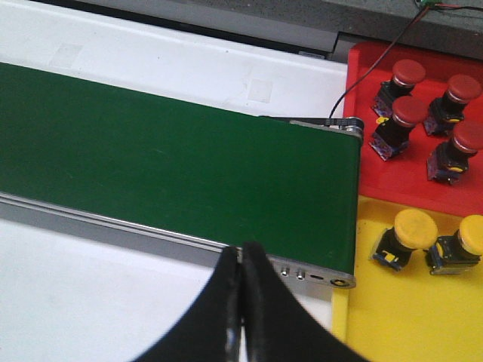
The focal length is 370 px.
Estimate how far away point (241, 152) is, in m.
0.37
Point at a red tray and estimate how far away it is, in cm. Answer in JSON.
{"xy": [396, 180], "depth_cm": 44.4}
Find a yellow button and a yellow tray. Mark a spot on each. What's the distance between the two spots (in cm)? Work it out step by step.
Yellow button: at (415, 228), depth ≈ 32.8 cm
Yellow tray: at (411, 314), depth ≈ 36.3 cm
Offset across the image ≈ 9.0 cm
Depth offset = 36.3 − 32.8 = 3.5 cm
Straight-line distance = √(offset across the image² + depth offset²) = √(9.0² + 3.5²) = 9.7 cm
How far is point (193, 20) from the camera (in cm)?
55.8
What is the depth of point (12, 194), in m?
0.33
